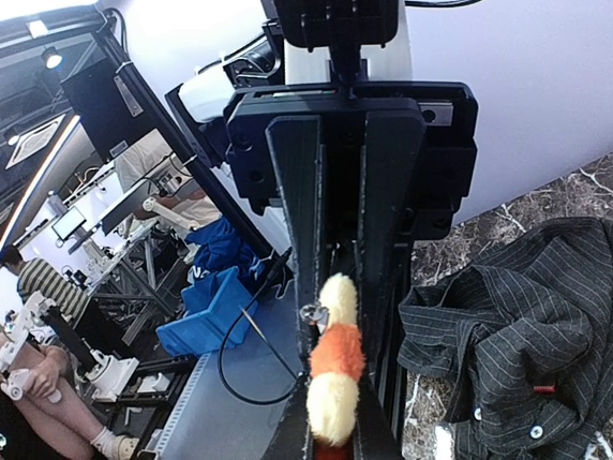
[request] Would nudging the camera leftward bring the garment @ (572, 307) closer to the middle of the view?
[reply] no
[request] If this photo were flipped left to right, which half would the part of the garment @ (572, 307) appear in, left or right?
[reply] left
